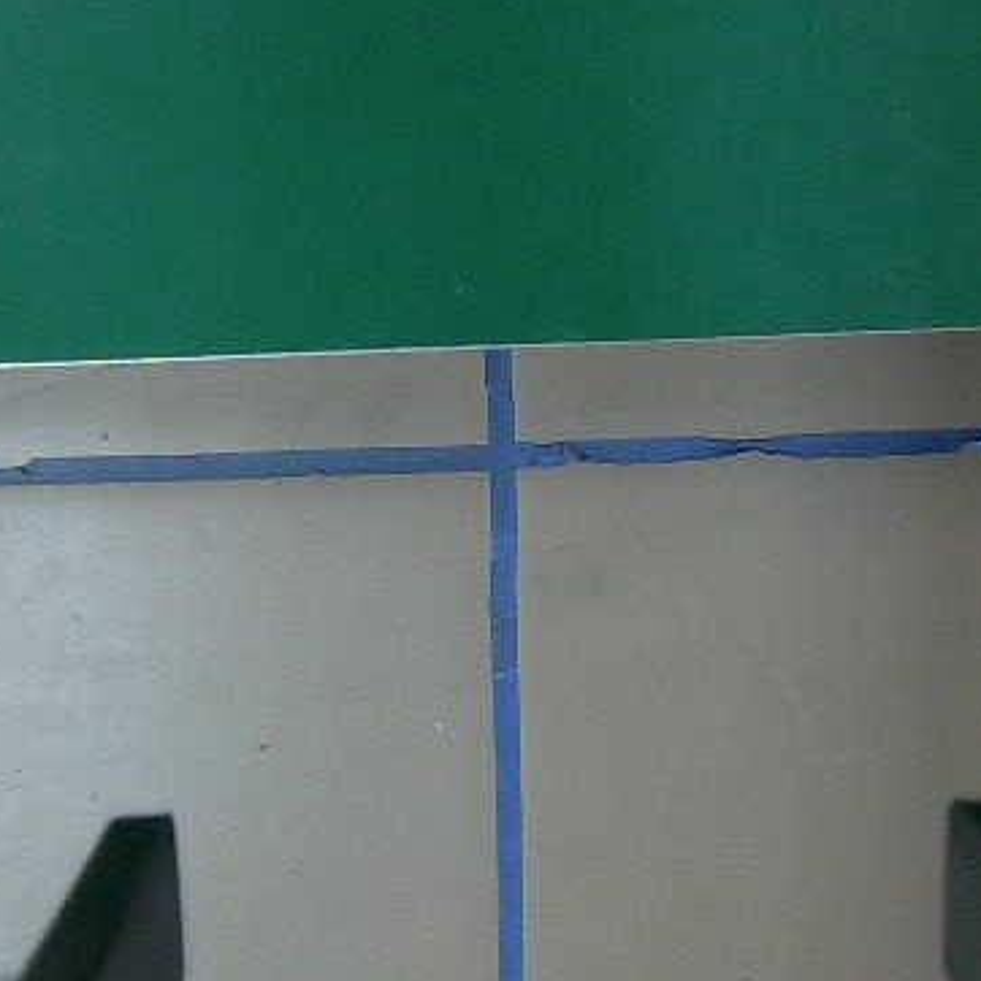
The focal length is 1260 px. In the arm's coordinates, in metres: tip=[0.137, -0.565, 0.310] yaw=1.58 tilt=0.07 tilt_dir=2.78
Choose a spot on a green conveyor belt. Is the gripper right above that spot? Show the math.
Green conveyor belt: at (199, 109)
Where the gripper would land: (475, 493)
Offset right in the image ~ -0.086 m
Offset up in the image ~ 0.133 m
Image right, in the arm's axes = (cos(yaw), sin(yaw)) = (cos(1.58), sin(1.58)) = (-0.009, 1.000)
Image up, in the arm's axes = (-sin(yaw), cos(yaw)) = (-1.000, -0.009)
Move = offset right * image right + offset up * image up = -0.086 * (-0.009, 1.000) + 0.133 * (-1.000, -0.009) = (-0.132, -0.087) m
New position = tip + move = (0.137, -0.565) + (-0.132, -0.087) = (0.005, -0.652) m
Length of the move = sqrt((-0.132)**2 + (-0.087)**2) = 0.158 m
Lined up (within 0.02 m)? 0.158 >= 0.02, so no
